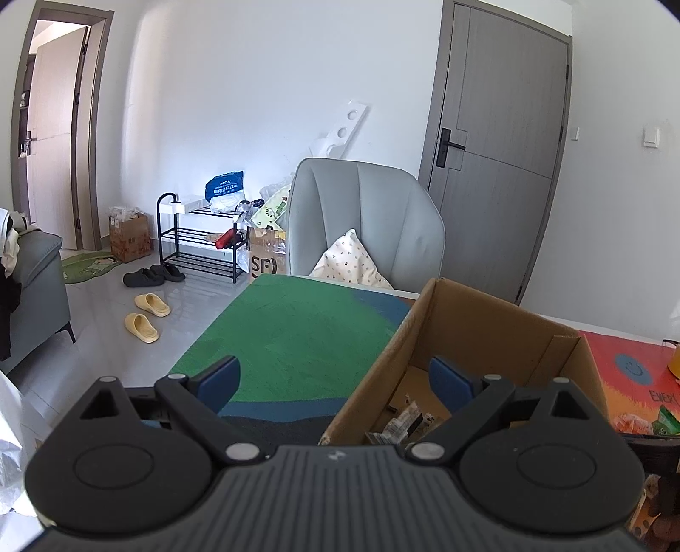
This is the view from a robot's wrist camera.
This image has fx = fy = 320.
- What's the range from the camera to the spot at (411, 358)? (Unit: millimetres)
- about 296 mm
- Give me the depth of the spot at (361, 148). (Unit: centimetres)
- about 166.5 cm
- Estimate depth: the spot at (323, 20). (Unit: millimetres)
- about 1368 mm
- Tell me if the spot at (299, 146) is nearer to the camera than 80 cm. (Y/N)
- N
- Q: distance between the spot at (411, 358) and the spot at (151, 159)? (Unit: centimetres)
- about 233.6 cm
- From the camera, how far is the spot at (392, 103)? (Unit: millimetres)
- about 1530 mm
